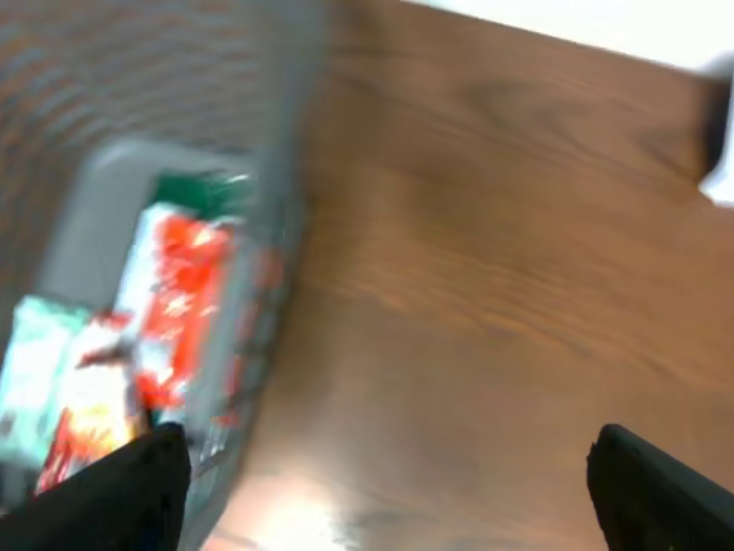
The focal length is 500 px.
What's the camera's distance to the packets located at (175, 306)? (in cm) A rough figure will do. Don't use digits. forty-four centimetres
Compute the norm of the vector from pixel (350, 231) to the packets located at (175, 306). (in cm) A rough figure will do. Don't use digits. nineteen centimetres
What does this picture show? A blurry view of a wooden surface with a grey container of colorful, shiny packets on the left and dark gripper fingers at the bottom.
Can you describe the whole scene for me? A grey container with several colorful, shiny packets inside sits on the left side of a brown wooden surface. Two black gripper fingers reach in from the bottom corners. Something white shows along the top right, and the whole image is quite blurry.
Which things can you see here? Grey container, colorful packets, wooden surface, black gripper fingers
